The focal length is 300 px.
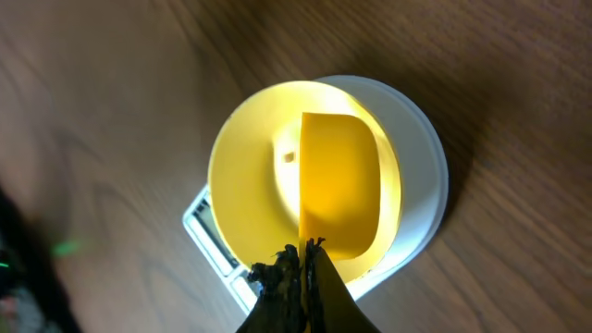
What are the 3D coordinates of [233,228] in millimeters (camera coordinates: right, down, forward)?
(-39, 42, 196)

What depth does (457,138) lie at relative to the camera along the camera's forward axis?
0.21m

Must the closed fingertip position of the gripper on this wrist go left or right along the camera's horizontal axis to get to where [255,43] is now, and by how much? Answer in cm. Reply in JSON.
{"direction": "left", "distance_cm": 3.3}

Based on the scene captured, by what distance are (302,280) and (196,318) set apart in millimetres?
286

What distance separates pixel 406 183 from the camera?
18.5cm

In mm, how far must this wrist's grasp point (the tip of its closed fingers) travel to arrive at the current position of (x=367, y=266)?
73

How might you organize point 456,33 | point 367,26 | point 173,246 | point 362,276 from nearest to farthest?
point 362,276 → point 456,33 → point 367,26 → point 173,246

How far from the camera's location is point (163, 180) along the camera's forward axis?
32.1 centimetres

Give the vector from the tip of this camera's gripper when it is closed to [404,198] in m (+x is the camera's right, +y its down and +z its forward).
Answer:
(0.069, -0.014, 0.091)

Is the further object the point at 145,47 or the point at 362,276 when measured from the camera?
the point at 145,47

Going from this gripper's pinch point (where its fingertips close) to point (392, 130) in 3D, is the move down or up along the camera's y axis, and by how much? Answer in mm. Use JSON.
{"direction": "up", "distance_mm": 56}

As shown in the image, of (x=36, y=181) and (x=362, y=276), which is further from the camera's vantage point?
(x=36, y=181)

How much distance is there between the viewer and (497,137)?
0.20 metres

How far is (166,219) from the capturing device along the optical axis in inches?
12.66

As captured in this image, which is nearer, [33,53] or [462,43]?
[462,43]

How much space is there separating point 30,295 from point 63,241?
0.249 ft

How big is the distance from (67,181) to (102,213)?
0.254 ft

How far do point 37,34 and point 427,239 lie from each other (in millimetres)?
532

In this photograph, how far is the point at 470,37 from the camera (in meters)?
0.20

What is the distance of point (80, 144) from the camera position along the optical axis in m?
0.38

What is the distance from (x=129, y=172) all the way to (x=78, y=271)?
169 mm

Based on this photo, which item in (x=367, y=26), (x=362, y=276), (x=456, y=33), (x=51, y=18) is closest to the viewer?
(x=362, y=276)

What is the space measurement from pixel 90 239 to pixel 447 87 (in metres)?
0.43

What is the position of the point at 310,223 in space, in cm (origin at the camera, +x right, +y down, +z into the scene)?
(0.6, 2.1, 11.0)

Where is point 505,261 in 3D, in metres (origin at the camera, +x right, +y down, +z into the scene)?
(0.143, 0.065, 0.200)

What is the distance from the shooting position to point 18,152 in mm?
433

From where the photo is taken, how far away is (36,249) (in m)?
0.43
